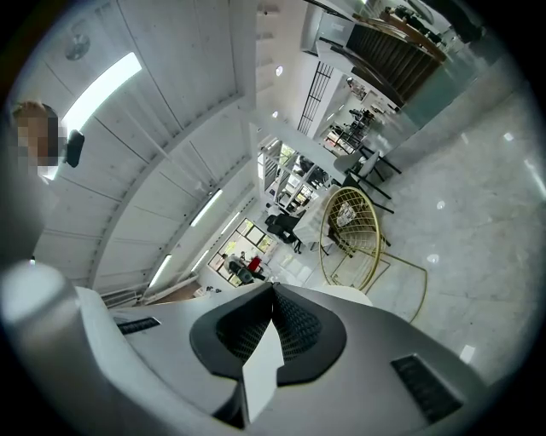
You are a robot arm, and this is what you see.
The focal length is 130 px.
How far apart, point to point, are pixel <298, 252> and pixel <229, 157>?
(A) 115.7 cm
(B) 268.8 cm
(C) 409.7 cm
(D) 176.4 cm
B
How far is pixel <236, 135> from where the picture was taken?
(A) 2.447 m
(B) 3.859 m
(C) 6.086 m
A
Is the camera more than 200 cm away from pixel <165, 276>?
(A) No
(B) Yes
B
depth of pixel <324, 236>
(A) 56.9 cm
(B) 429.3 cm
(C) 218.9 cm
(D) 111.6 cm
D
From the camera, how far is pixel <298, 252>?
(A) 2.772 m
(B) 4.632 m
A
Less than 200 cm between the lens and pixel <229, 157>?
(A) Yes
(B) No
B
